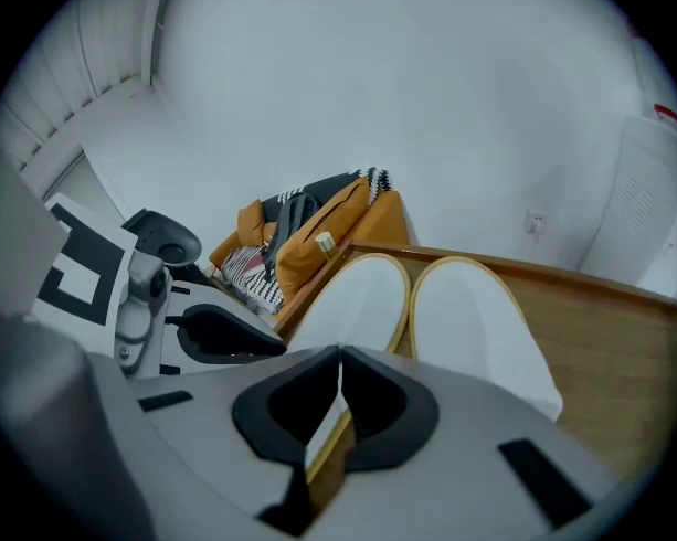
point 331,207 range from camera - 48.7 centimeters
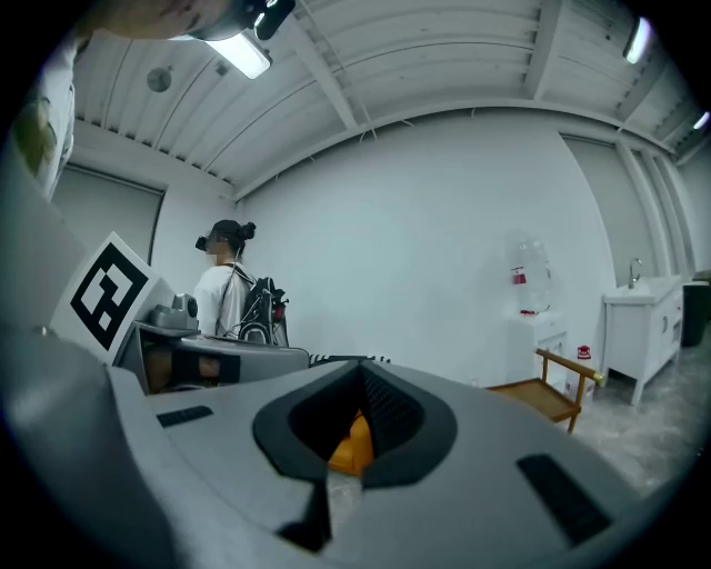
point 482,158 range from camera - 101.1 centimeters
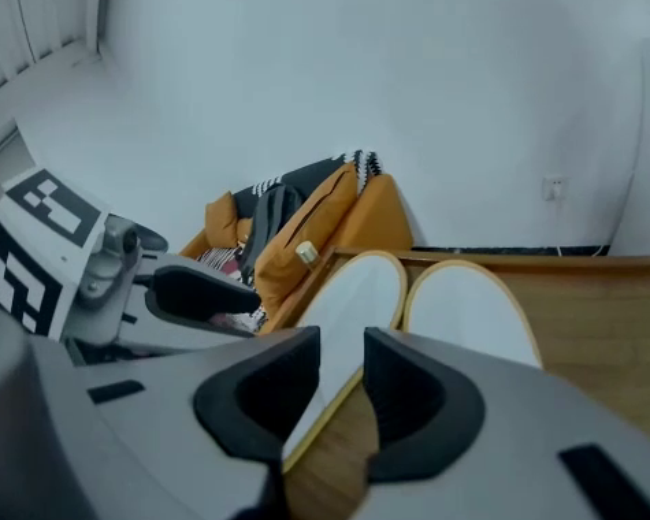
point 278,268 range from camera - 42.2 centimeters
